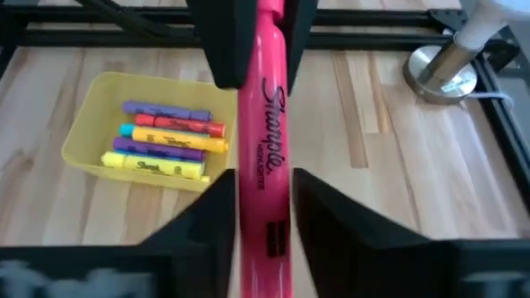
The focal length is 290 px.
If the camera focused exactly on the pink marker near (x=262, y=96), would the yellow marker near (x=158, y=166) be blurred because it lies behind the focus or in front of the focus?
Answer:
behind the focus
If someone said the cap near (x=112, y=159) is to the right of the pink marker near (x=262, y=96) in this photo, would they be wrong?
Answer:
yes
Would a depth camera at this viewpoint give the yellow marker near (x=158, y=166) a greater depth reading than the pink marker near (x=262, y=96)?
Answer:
yes
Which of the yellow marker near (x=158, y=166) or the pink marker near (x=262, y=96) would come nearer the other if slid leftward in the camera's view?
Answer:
the pink marker
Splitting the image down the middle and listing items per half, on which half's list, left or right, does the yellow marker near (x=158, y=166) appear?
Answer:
left
